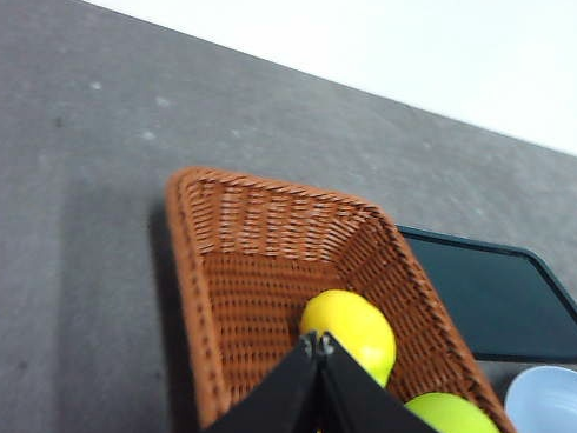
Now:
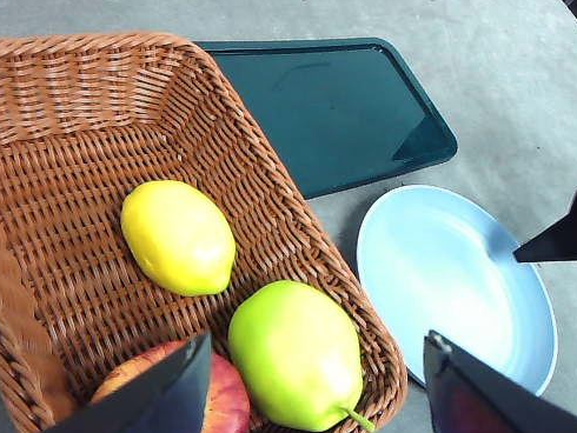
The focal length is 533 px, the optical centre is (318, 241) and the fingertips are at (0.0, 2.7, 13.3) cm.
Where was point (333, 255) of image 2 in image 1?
[486, 389]
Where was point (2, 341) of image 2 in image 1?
[211, 361]
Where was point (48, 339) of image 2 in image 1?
[227, 396]
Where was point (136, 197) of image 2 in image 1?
[318, 299]
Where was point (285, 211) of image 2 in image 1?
[442, 343]
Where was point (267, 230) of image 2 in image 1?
[422, 360]
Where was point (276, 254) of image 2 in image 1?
[427, 383]
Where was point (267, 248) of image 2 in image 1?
[419, 377]
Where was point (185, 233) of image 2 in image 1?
[358, 330]
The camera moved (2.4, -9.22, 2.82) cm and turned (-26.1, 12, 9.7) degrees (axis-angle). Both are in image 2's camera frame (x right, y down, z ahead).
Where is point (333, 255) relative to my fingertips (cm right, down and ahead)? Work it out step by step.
Same point in image 1: (486, 389)
Lens distortion: small
Without the rotation = (486, 389) rotated by (26.1, -12, -9.7) degrees = (368, 121)
Disparity in y = 121 − 255 = -134 px
Pixels from centre = 121 − 241 = -120 px
Depth = (focal length × move down − pixels from centre × move ahead) ÷ disparity = (533 × (-9.22) − (-120) × 2.82) ÷ (-134) = (-4914.26 − (-338.4)) ÷ (-134) = -4575.86 ÷ (-134) = 34.1 cm
Right of the camera = (x − centre x) × depth ÷ focal length = (333 − 318) × 34.1 ÷ 533 = 1.0 cm
Down from the camera = (y − centre y) × depth ÷ focal length = (255 − 241) × 34.1 ÷ 533 = 0.9 cm
Offset = (right, down, depth) − fingertips = (1.0, 0.9, 34.1) − (0.0, 2.7, 13.3) = (1.0, -1.8, 20.8) cm
Between the fingers? no
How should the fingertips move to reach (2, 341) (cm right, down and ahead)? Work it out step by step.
Same point in image 1: (211, 361)
Lens distortion: small
Without the rotation = (211, 361) rotated by (26.1, -12, -9.7) degrees = (90, 142)
Disparity in y = 142 − 341 = -199 px
Pixels from centre = 142 − 241 = -99 px
Depth = (focal length × move down − pixels from centre × move ahead) ÷ disparity = (533 × (-9.22) − (-99) × 2.82) ÷ (-199) = (-4914.26 − (-279.18)) ÷ (-199) = -4635.08 ÷ (-199) = 23.3 cm
Right of the camera = (x − centre x) × depth ÷ focal length = (2 − 318) × 23.3 ÷ 533 = -13.8 cm
Down from the camera = (y − centre y) × depth ÷ focal length = (341 − 241) × 23.3 ÷ 533 = 4.4 cm
Offset = (right, down, depth) − fingertips = (-13.8, 4.4, 23.3) − (0.0, 2.7, 13.3) = (-13.8, 1.7, 10.0) cm
Between the fingers? no
